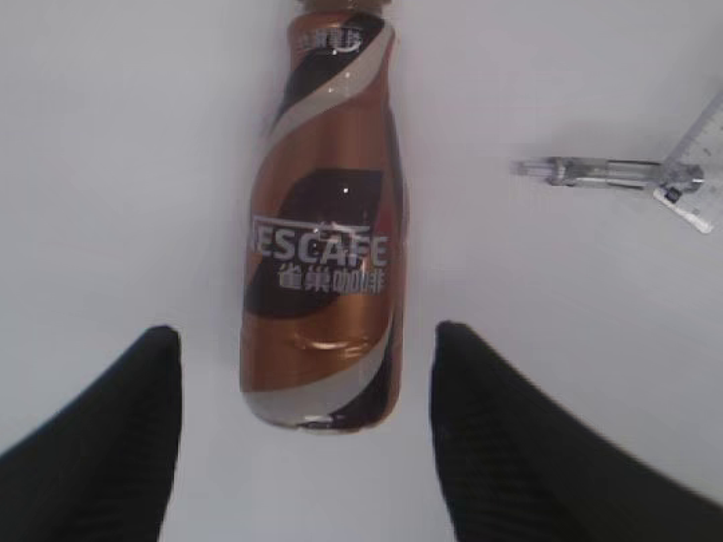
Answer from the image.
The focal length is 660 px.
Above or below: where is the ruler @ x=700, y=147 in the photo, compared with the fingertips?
Above

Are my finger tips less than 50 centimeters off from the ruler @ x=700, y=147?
Yes

